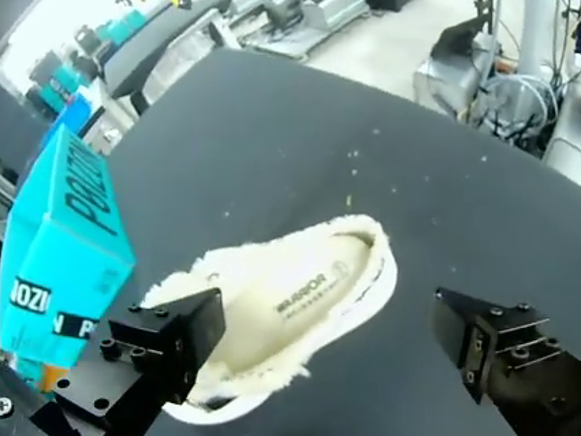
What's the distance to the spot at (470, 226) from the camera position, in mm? Approximately 219 mm.
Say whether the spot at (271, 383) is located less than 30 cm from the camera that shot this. Yes.
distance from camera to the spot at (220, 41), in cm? Depth: 118.1 cm.
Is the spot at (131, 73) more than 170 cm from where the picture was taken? No.
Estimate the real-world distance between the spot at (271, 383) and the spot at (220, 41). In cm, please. Somewhere around 143.3 cm.
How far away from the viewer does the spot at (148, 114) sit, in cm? About 61.0 cm from the camera.
